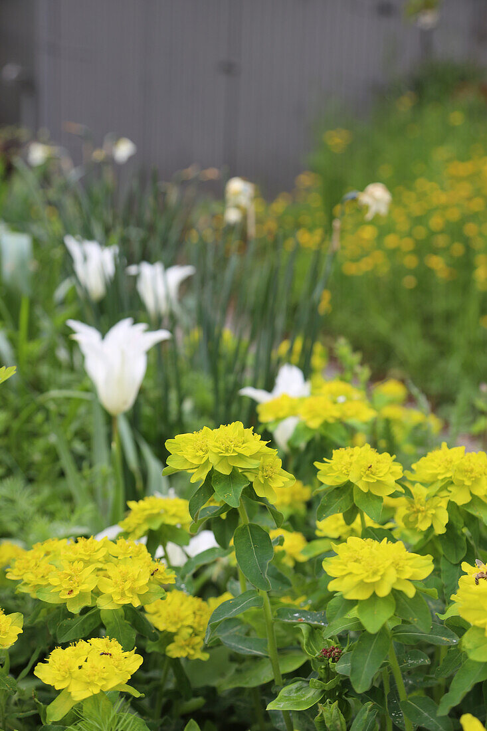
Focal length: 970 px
From the lens, the tulip stem seen at <117, 474> is about 73.1 centimetres away.
From the lens, the clump of yellow flowers seen at <92, 573> is about 51.2 centimetres away.
From the lens, point <76, 553> is about 50.5 centimetres away.
From the lens, the white tulip seen at <116, 359> is about 72.2 centimetres away.
From the lens, point <224, 442> is about 48.9 centimetres away.
From the lens, the green leaf seen at <262, 671> is about 55.5 centimetres away.
Judging by eye, the dandelion-like yellow bloom seen at <375, 568> is 45.2 centimetres from the camera.
Comparing how far point <107, 357> and point <438, 488> are from the camera, the nearer is point <438, 488>.
